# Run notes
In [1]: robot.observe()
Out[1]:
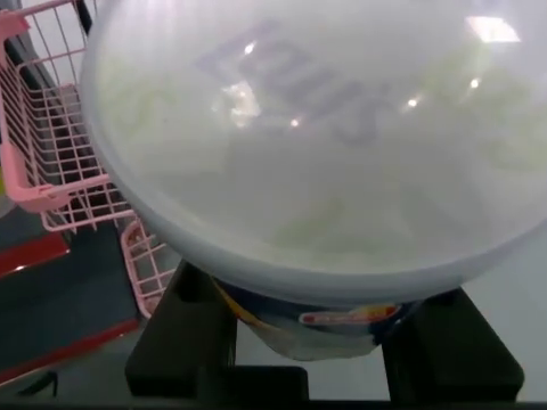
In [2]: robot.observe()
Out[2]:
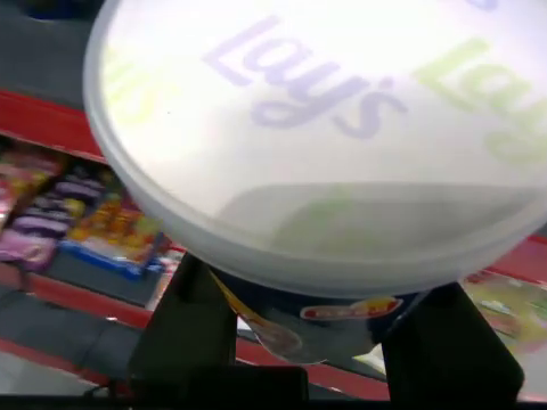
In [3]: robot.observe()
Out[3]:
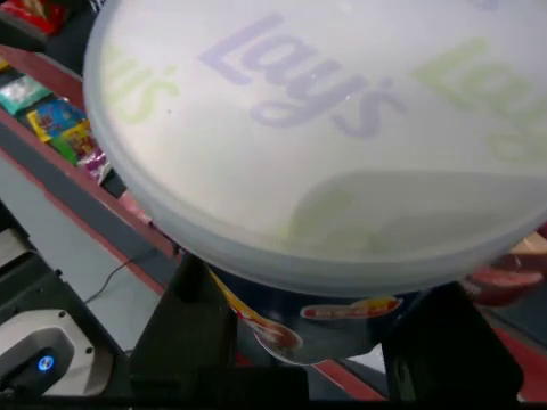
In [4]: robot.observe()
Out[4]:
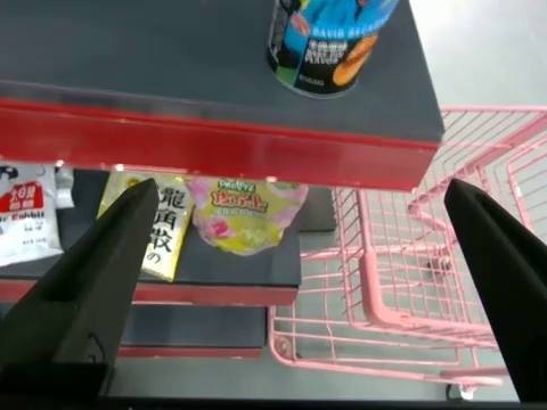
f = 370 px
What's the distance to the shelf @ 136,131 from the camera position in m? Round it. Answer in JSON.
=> {"answer_m": 0.23}
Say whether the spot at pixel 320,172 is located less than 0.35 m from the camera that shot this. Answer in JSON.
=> {"answer": true}
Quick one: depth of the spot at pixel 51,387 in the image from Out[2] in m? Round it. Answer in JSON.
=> {"answer_m": 0.95}
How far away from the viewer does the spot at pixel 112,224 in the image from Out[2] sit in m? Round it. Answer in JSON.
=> {"answer_m": 0.71}
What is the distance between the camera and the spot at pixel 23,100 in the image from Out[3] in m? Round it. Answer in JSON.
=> {"answer_m": 1.07}
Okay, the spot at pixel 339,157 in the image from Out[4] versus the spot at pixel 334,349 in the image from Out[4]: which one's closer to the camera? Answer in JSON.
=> {"answer": "spot at pixel 339,157 in the image from Out[4]"}
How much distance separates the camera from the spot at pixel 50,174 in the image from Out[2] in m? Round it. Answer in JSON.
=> {"answer_m": 0.80}
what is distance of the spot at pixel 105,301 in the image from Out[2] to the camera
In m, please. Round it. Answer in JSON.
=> {"answer_m": 0.66}
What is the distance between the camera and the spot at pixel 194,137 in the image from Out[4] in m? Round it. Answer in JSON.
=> {"answer_m": 0.24}
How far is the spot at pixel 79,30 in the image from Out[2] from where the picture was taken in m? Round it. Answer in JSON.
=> {"answer_m": 0.43}
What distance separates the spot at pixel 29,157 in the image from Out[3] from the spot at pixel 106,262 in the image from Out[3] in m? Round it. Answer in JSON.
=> {"answer_m": 0.60}
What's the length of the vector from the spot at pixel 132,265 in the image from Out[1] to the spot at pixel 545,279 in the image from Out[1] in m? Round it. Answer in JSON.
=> {"answer_m": 1.19}
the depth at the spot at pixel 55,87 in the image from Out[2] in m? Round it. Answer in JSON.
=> {"answer_m": 0.35}
